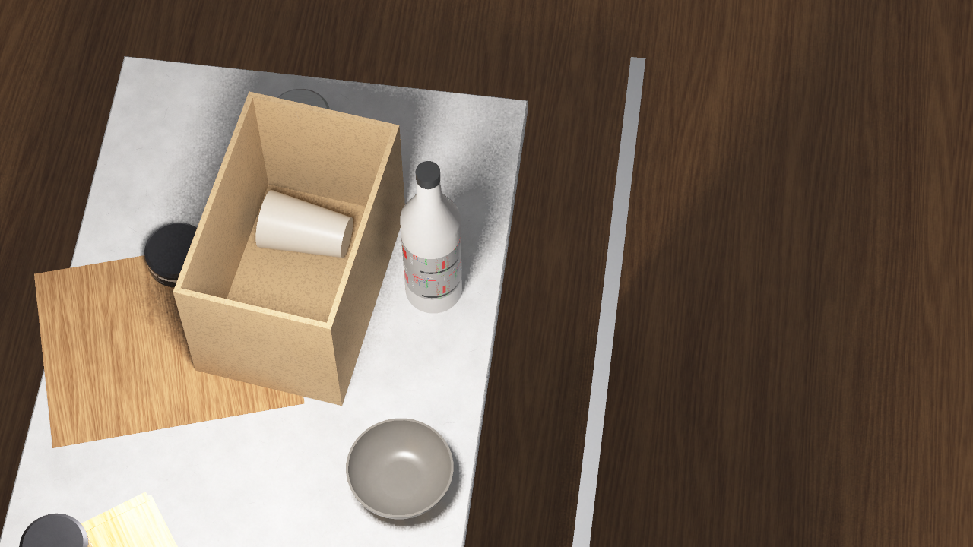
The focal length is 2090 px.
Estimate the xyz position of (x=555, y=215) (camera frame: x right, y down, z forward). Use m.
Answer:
(0.120, -0.102, 3.660)

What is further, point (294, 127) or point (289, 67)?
point (289, 67)

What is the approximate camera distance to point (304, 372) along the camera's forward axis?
2.647m

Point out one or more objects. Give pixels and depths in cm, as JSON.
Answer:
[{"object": "cup", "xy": [302, 227], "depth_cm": 275.2}, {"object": "bowl", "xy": [399, 468], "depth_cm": 266.4}]

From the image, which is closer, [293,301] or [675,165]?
[293,301]

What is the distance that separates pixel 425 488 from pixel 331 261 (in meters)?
0.354

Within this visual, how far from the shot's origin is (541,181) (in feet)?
12.115

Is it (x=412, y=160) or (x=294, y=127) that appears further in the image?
(x=412, y=160)

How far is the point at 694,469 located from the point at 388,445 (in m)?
0.898

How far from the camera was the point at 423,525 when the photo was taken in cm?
263.1

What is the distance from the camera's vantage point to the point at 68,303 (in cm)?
278.0

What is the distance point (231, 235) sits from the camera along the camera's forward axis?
107.40 inches

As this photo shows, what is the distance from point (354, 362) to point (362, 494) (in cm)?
18.9

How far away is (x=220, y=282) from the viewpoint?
2.726 m

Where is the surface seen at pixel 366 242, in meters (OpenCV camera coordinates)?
(-0.150, -0.038, 2.617)

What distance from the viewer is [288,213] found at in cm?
275.6

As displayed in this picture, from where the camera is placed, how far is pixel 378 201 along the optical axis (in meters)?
2.629

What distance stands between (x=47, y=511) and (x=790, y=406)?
4.453ft
